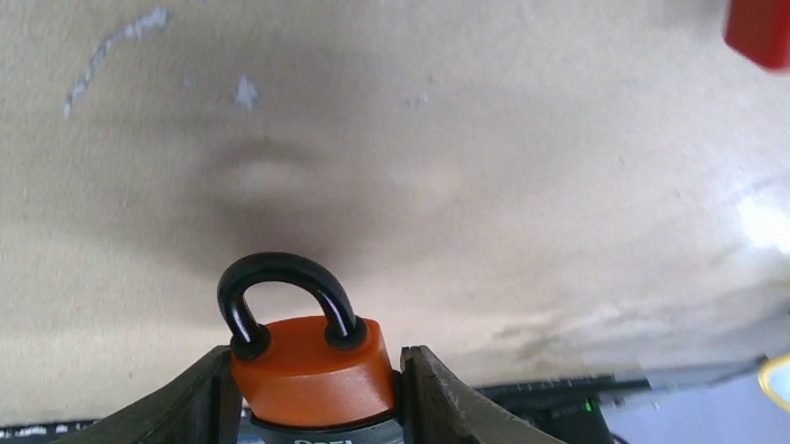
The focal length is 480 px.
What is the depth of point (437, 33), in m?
0.091
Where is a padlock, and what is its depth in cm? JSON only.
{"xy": [315, 375], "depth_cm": 11.5}
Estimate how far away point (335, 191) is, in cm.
12.8
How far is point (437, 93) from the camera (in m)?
0.105
